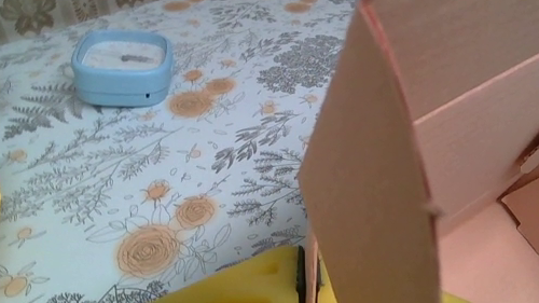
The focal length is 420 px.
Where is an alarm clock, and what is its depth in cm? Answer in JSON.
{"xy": [120, 67], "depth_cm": 41.0}
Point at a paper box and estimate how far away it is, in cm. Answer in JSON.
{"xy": [480, 49], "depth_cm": 6.4}
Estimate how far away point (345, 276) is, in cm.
6.3
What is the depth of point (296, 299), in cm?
6.8
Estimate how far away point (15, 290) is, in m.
0.251
